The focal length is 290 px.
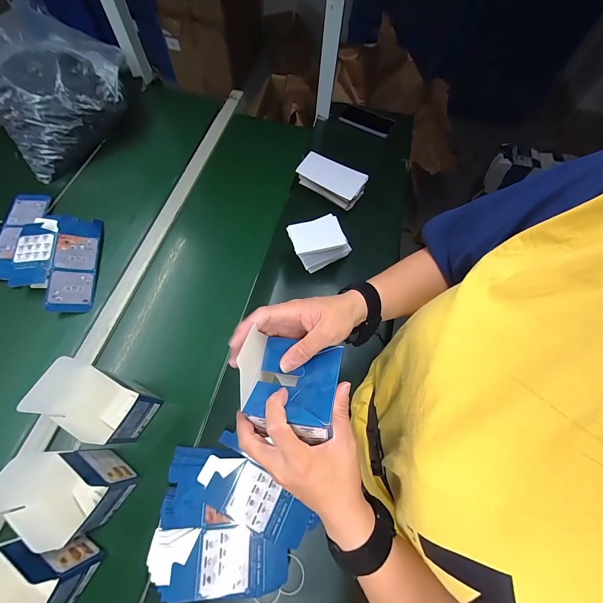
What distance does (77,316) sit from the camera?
0.594 meters

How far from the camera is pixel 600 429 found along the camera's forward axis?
0.506 feet

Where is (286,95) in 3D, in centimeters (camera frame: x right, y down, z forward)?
(-6.4, -87.5, 123.3)

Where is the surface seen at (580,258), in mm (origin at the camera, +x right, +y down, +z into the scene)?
(182, -28, 190)

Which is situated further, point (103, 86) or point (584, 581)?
point (103, 86)

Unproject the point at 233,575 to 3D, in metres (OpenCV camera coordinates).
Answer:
(-0.095, 0.386, 0.408)

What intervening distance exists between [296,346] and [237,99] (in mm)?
900

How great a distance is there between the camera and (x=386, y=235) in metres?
0.709

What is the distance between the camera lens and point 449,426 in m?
0.209

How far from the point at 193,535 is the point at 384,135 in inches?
39.69

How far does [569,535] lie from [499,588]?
0.167ft

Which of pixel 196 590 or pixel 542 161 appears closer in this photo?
pixel 196 590

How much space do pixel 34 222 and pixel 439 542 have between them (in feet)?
2.862

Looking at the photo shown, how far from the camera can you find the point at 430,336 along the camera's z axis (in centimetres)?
24.8

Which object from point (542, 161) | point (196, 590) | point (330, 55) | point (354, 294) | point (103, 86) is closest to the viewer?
point (354, 294)

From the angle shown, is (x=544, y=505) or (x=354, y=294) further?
(x=354, y=294)

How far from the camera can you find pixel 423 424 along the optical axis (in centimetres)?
23.3

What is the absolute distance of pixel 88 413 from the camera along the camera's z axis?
460 millimetres

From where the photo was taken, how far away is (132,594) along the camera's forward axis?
0.536m

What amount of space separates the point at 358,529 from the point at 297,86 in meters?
1.459

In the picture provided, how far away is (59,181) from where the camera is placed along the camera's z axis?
29.32 inches

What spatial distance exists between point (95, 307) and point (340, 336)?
0.564 metres

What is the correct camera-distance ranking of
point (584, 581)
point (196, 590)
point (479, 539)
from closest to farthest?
1. point (584, 581)
2. point (479, 539)
3. point (196, 590)
